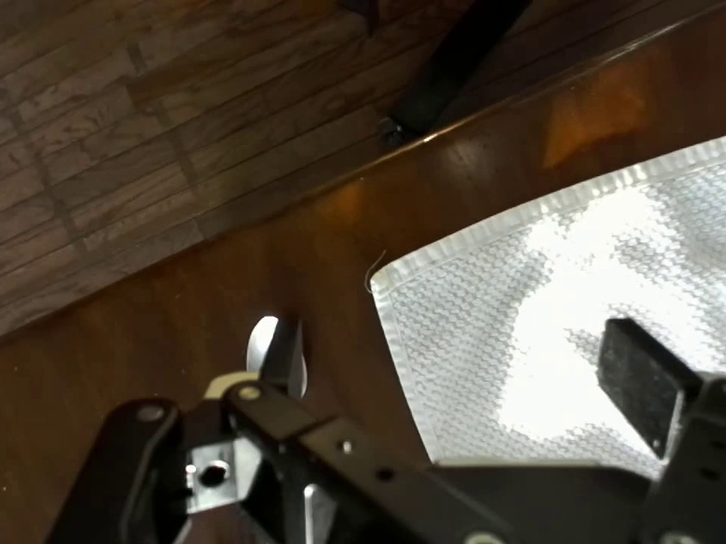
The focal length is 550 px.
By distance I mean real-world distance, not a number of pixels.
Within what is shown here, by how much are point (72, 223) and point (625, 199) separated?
113.5cm

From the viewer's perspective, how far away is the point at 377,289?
29.6 centimetres

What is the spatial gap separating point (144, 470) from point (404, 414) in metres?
0.234

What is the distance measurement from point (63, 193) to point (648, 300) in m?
1.156

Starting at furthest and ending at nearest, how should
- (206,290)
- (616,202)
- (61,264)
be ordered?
(61,264)
(206,290)
(616,202)

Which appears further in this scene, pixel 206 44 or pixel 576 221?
pixel 206 44

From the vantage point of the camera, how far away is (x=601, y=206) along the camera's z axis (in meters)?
0.284

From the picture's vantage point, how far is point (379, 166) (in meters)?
0.296

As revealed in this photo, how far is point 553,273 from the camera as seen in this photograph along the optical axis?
289 mm

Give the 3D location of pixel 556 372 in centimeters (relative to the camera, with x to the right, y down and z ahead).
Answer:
(10.3, 5.4, 29.8)

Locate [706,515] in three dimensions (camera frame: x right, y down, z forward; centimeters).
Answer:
(4.6, 3.3, 7.5)

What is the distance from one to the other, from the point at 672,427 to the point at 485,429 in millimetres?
184

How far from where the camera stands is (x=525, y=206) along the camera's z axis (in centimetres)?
28.9

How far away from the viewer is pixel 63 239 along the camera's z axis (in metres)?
1.150

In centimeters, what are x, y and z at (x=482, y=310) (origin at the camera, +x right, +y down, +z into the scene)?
(6.2, 2.0, 29.3)

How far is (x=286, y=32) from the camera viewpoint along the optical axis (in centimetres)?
104.7

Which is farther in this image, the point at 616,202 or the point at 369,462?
the point at 616,202

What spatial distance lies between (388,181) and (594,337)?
0.136 meters

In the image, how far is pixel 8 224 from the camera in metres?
1.154

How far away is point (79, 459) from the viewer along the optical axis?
332 millimetres

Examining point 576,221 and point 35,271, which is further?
point 35,271

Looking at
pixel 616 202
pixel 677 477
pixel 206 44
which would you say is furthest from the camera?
pixel 206 44

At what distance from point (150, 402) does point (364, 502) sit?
51mm
